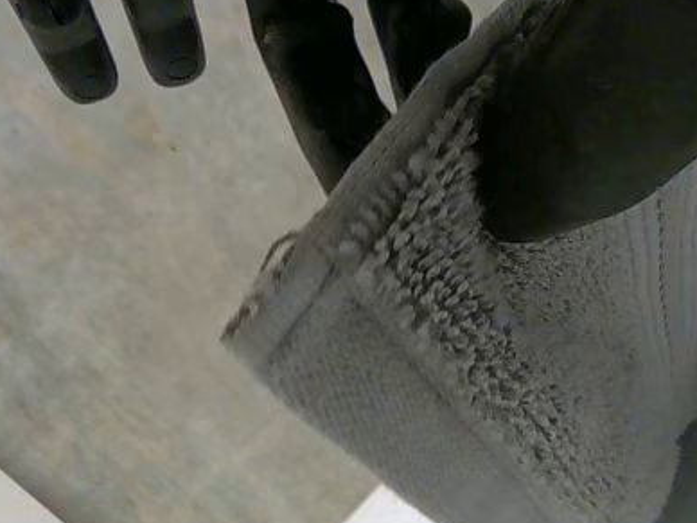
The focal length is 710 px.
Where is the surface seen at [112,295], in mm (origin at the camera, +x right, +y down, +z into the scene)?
(-221, 33, 672)

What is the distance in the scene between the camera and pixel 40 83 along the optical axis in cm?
66.0

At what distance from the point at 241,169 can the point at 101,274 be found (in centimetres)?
16.3

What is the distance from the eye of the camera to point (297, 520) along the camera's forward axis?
0.70 meters

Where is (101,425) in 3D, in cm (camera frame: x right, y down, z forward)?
(-23.3, 15.5, 67.2)

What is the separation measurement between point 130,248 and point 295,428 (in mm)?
235

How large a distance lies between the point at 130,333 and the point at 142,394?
60 mm

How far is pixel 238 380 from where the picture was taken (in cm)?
68.9

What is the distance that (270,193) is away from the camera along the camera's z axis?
2.269 ft

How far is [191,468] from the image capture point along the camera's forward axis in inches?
26.90

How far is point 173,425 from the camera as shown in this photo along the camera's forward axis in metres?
0.68

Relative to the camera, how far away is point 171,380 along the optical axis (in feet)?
2.23

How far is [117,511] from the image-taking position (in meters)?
0.67

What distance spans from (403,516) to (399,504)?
28mm

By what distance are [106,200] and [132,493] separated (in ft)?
0.92

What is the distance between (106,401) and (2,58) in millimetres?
328

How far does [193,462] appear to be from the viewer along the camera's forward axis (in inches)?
26.91

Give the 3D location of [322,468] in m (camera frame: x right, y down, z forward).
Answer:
(-0.026, 0.207, 0.701)
